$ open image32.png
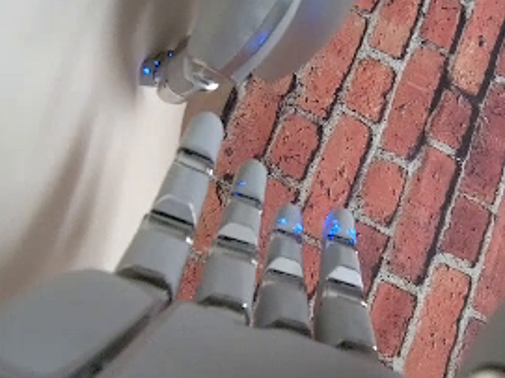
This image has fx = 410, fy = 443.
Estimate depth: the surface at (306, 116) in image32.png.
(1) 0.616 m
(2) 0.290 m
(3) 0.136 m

1

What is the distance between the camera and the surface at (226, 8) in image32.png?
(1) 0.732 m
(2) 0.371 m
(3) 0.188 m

3

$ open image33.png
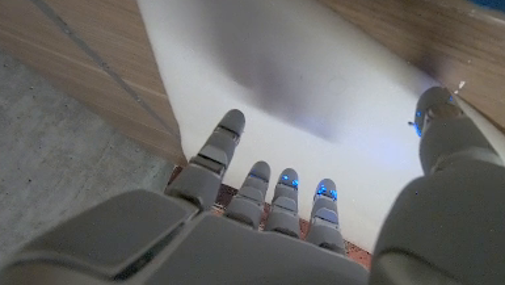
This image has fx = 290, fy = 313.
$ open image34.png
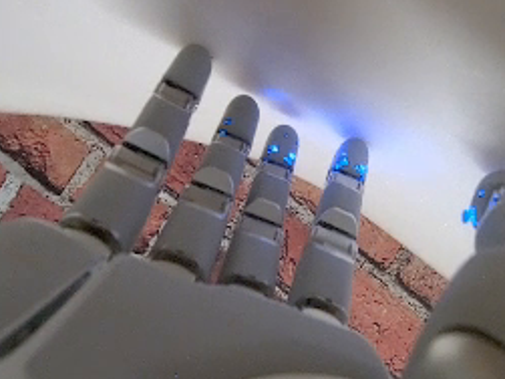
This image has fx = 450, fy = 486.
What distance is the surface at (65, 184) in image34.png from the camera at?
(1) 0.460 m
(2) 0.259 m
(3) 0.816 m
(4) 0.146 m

1

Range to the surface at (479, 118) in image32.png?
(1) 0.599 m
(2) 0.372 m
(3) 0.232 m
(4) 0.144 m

1

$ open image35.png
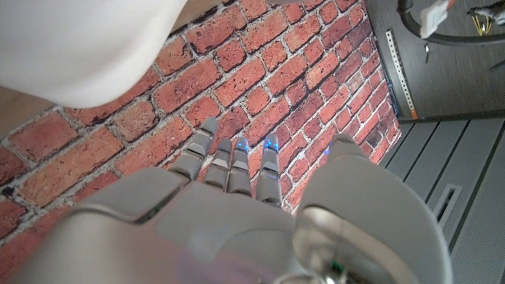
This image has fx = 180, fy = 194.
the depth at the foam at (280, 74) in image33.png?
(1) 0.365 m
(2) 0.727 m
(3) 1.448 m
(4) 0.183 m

4

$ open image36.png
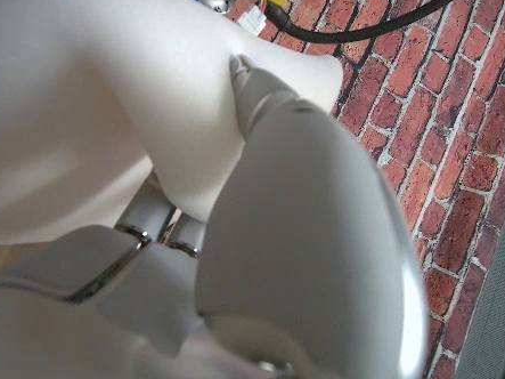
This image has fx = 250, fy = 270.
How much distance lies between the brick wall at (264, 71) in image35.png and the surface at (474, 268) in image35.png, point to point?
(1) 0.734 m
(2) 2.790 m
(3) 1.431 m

3

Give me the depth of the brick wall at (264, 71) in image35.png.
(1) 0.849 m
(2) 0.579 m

2

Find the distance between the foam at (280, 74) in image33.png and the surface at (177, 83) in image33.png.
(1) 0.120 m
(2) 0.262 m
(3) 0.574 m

1

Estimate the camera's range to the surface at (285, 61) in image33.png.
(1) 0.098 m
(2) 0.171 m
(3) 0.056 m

2

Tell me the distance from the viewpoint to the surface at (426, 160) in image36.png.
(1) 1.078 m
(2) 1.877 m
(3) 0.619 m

3

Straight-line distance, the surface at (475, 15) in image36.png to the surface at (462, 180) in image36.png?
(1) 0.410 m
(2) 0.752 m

1

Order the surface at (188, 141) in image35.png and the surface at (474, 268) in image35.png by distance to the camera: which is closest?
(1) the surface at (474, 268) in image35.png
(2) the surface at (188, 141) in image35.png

2

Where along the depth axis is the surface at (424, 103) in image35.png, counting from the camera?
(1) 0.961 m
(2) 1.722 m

2

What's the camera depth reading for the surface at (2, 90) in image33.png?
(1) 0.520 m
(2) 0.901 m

1

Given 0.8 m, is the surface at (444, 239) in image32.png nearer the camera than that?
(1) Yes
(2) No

1

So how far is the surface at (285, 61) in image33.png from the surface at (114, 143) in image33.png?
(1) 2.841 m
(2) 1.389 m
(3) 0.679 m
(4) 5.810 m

3

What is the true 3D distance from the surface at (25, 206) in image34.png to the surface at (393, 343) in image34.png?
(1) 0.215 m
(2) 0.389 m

2

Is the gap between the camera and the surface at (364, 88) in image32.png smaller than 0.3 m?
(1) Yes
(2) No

2

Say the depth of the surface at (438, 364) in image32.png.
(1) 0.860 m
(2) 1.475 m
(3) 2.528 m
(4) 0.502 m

4

